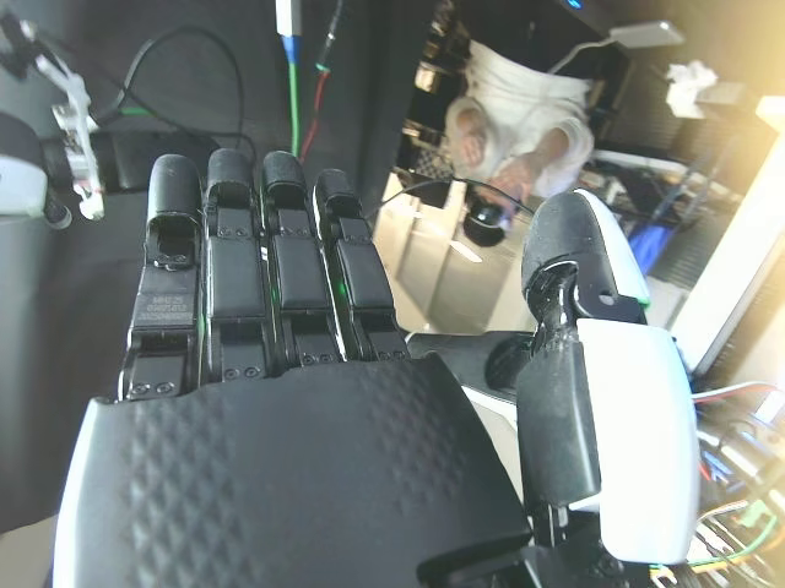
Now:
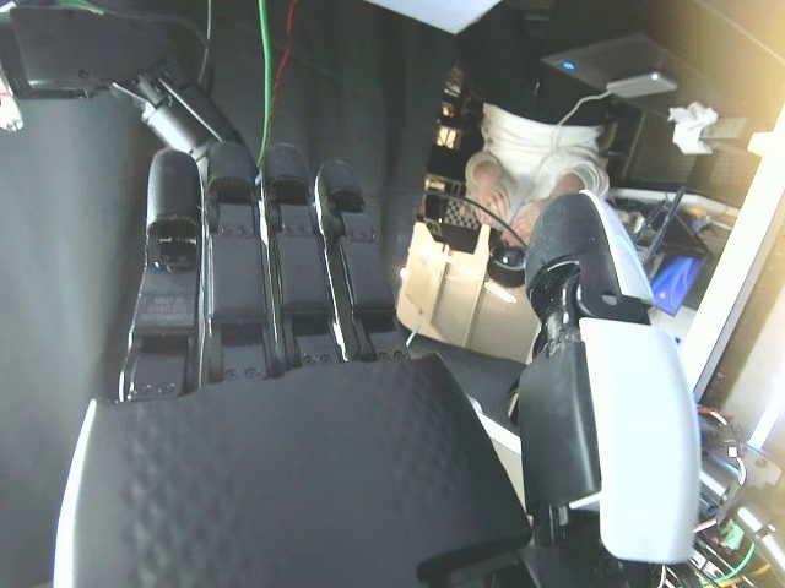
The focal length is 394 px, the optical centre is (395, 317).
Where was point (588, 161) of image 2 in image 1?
[574, 116]
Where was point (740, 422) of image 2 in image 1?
[748, 395]
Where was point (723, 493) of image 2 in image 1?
[755, 473]
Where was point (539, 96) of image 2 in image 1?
[533, 38]
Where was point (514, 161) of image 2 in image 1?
[499, 110]
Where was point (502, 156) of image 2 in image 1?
[487, 103]
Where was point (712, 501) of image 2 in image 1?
[740, 481]
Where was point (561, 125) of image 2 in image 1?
[552, 74]
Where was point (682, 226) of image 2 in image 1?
[658, 194]
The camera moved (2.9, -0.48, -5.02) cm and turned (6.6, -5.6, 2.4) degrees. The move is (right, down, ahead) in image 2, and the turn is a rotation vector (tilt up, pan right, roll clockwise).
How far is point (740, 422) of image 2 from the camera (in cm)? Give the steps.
Same point in image 1: (748, 395)
Lens distortion: too large to triangulate
Depth by eye ~ 32.4 cm
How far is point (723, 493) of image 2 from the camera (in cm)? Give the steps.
Same point in image 1: (755, 473)
Lens distortion: too large to triangulate
Depth by eye ~ 23.1 cm
